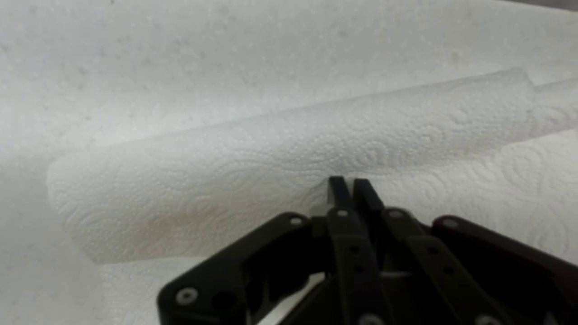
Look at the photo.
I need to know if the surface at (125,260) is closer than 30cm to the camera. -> Yep
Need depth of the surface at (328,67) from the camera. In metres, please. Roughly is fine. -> Estimated at 0.16m.
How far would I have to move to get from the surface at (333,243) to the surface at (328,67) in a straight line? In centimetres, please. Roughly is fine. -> Roughly 10cm in a straight line.
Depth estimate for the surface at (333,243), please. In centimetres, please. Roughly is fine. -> The depth is 10cm.
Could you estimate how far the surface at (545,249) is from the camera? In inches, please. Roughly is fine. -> Its depth is about 7in.
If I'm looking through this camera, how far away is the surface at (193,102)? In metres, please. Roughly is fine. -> Maybe 0.17m.
